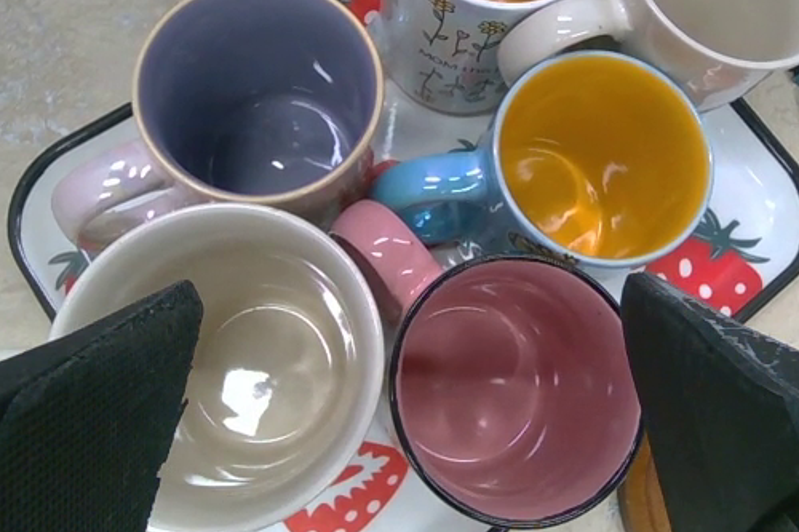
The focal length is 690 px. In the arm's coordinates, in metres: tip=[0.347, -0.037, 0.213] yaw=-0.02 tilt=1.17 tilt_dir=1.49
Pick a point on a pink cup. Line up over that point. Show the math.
Pink cup: pixel (513, 401)
Going straight down, the gripper lands at: (390, 328)
Offset right in the picture: about 0.063 m
Offset up in the picture: about -0.021 m
Picture right, in the arm's axes = (cos(yaw), sin(yaw)) = (cos(-0.02), sin(-0.02)) = (1.000, -0.020)
Picture up, in the arm's axes = (-sin(yaw), cos(yaw)) = (0.020, 1.000)
Move = offset right * picture right + offset up * picture up = 0.063 * (1.000, -0.020) + (-0.021) * (0.020, 1.000) = (0.063, -0.022) m
Goal = tip + move = (0.347, -0.037) + (0.063, -0.022) = (0.410, -0.059) m
Distance to move = sqrt(0.063^2 + (-0.022)^2) = 0.067 m
Lined up to begin with (within 0.02 m)? 0.067 >= 0.02, so no
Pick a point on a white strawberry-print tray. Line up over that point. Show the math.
White strawberry-print tray: pixel (743, 254)
Going straight down, the gripper lands at: (390, 328)
Offset right in the picture: about 0.199 m
Offset up in the picture: about 0.056 m
Picture right, in the arm's axes = (cos(yaw), sin(yaw)) = (cos(-0.02), sin(-0.02)) = (1.000, -0.020)
Picture up, in the arm's axes = (-sin(yaw), cos(yaw)) = (0.020, 1.000)
Move = offset right * picture right + offset up * picture up = 0.199 * (1.000, -0.020) + 0.056 * (0.020, 1.000) = (0.200, 0.052) m
Goal = tip + move = (0.347, -0.037) + (0.200, 0.052) = (0.547, 0.015) m
Distance to move = sqrt(0.200^2 + 0.052^2) = 0.207 m
Lined up to begin with (within 0.02 m)? 0.207 >= 0.02, so no
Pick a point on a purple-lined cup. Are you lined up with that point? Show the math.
Purple-lined cup: pixel (259, 77)
Going straight down, the gripper lands at: (390, 328)
Offset right in the picture: about -0.058 m
Offset up in the picture: about 0.119 m
Picture right, in the arm's axes = (cos(yaw), sin(yaw)) = (cos(-0.02), sin(-0.02)) = (1.000, -0.020)
Picture up, in the arm's axes = (-sin(yaw), cos(yaw)) = (0.020, 1.000)
Move = offset right * picture right + offset up * picture up = -0.058 * (1.000, -0.020) + 0.119 * (0.020, 1.000) = (-0.056, 0.120) m
Goal = tip + move = (0.347, -0.037) + (-0.056, 0.120) = (0.291, 0.083) m
Distance to move = sqrt((-0.056)^2 + 0.120^2) = 0.132 m
Lined up (within 0.02 m)? 0.132 >= 0.02, so no
